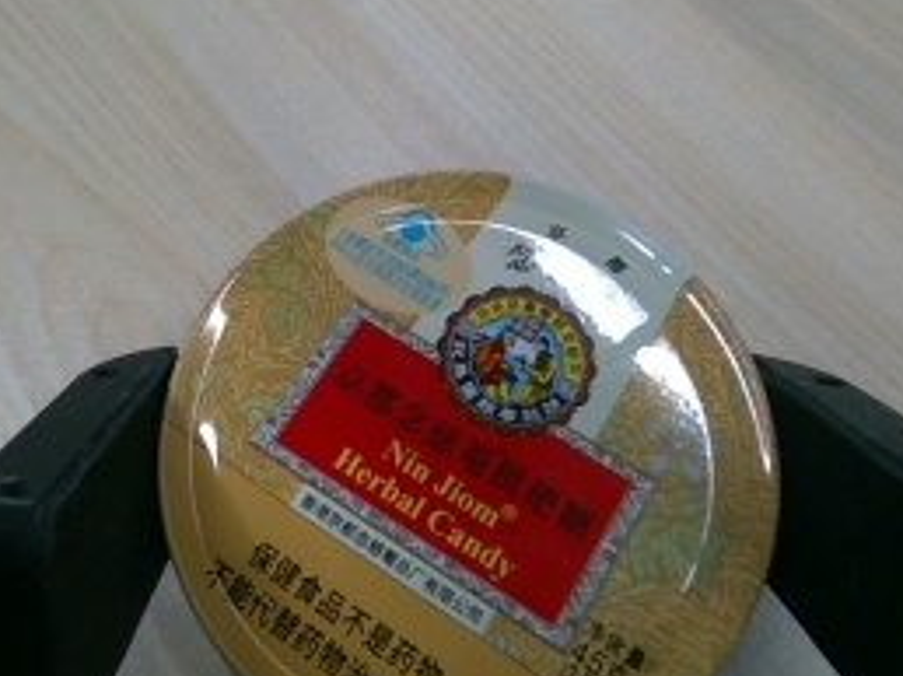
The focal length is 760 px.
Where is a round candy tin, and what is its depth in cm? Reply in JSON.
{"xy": [474, 488], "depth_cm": 8.5}
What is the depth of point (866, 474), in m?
0.070
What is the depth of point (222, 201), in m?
0.125
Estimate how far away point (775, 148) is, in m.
0.126
